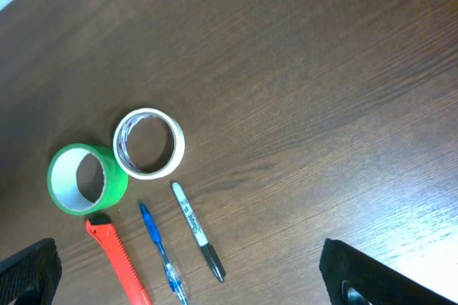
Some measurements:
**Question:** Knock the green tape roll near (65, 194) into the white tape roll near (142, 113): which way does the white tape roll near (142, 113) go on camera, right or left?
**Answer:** Right.

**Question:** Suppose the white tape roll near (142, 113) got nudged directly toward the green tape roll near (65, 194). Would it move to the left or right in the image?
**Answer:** Left.

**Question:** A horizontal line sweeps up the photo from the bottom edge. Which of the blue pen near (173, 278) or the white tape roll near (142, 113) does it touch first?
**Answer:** The blue pen.

